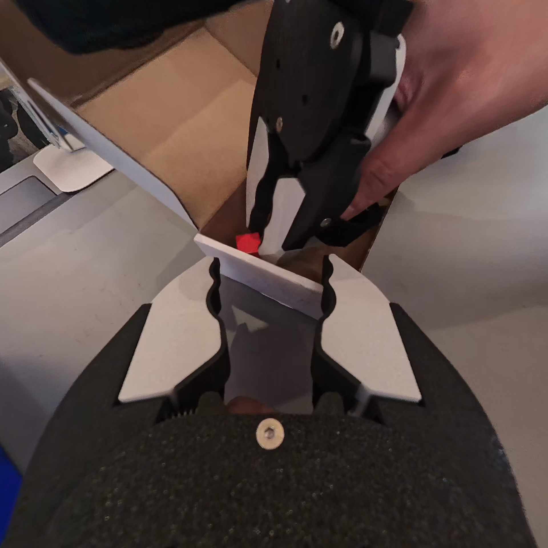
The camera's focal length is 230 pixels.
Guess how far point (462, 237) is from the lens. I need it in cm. 19 cm
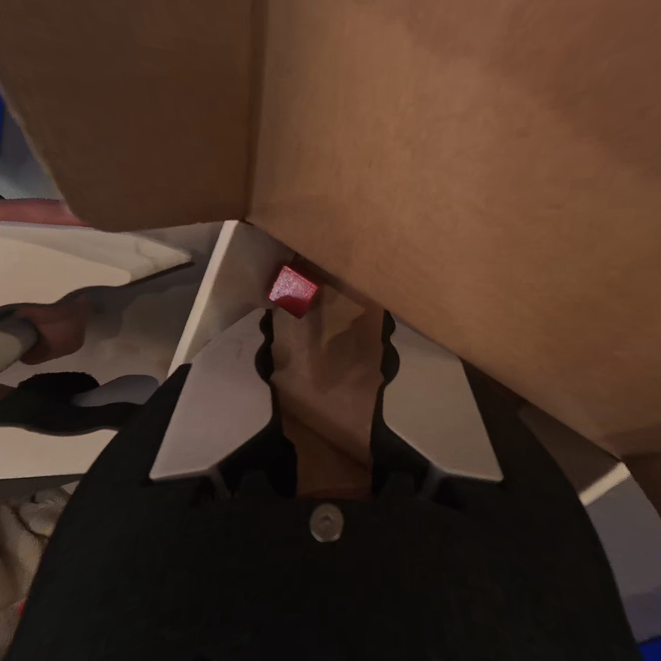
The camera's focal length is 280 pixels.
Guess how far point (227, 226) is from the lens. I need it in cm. 10 cm
